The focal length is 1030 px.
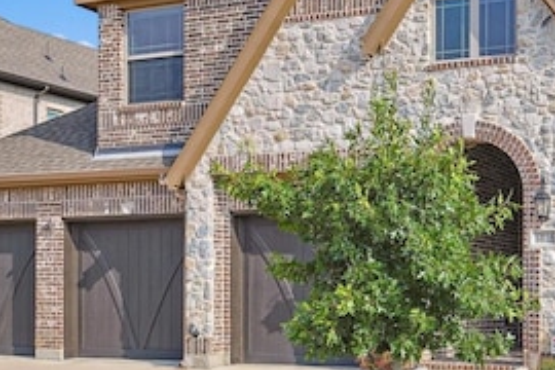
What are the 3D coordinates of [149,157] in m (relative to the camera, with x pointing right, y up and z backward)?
(-2.22, 0.49, -18.43)

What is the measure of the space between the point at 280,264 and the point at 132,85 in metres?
10.6

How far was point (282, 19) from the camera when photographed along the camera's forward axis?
55.0ft

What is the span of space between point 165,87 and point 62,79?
40.2 feet

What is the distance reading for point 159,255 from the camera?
18.1 metres

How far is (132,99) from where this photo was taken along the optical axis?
19.1 meters

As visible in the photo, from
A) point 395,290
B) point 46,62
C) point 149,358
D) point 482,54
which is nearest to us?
point 395,290

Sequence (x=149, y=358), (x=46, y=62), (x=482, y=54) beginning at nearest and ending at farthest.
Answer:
(x=482, y=54) → (x=149, y=358) → (x=46, y=62)

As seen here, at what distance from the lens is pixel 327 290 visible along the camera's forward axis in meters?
8.97

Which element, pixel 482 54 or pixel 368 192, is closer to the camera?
pixel 368 192

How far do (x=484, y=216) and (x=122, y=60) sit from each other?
38.0 ft

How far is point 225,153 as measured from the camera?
17072 millimetres

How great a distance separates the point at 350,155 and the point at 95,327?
34.8 ft

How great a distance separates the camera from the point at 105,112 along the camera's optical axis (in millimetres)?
19232

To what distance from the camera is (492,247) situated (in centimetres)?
1675

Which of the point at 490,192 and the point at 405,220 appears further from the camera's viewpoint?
the point at 490,192

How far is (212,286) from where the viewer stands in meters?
17.0

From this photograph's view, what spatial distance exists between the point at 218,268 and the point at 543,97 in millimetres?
5992

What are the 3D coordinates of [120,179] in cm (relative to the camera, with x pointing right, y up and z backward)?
(-264, 9, -1798)

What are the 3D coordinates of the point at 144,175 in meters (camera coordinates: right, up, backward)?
(-2.20, 0.16, -17.72)

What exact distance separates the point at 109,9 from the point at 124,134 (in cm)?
233

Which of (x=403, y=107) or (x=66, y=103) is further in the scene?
(x=66, y=103)

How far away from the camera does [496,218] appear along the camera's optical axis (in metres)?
9.18
